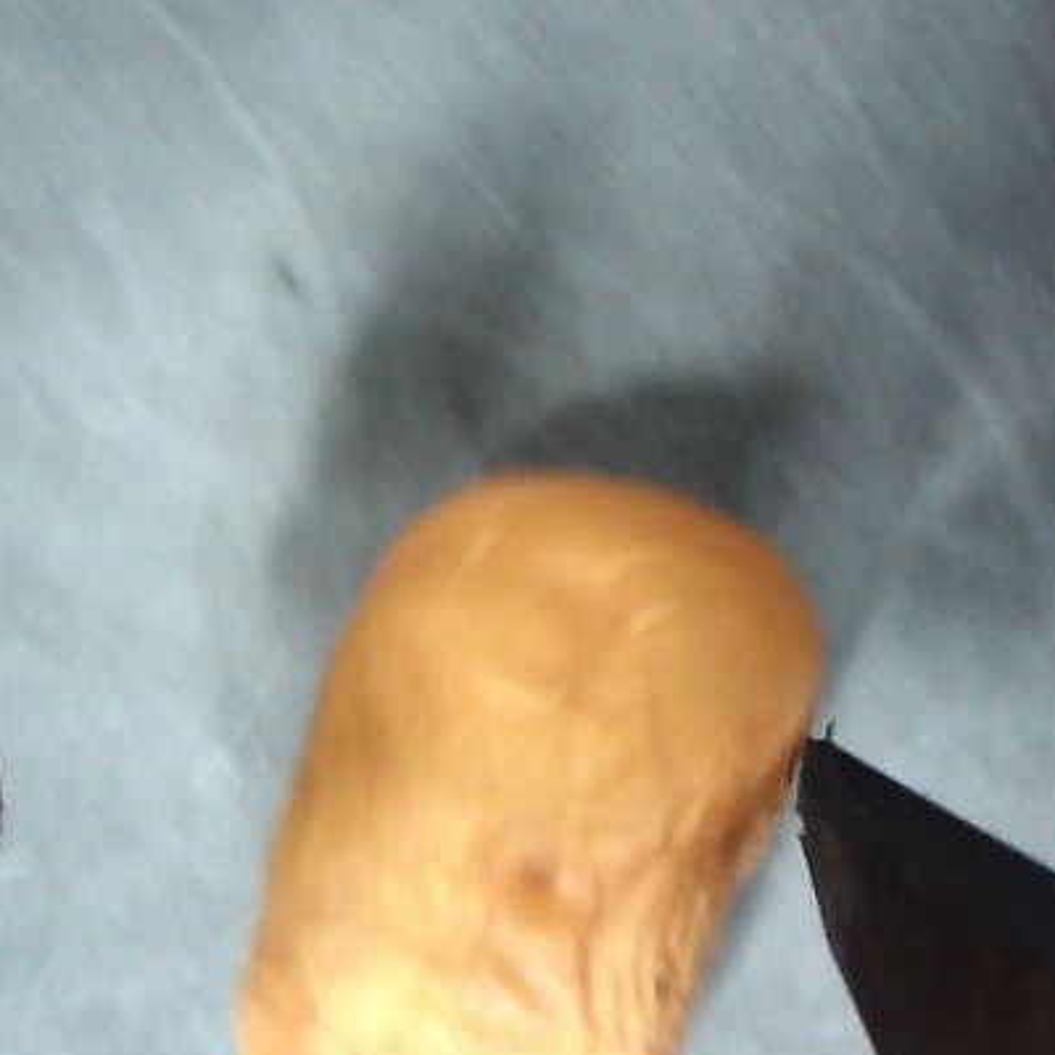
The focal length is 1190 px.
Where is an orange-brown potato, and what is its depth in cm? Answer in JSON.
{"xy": [534, 800], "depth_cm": 10.9}
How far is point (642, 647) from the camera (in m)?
0.109
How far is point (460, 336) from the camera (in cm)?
14.7
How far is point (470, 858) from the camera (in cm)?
11.2
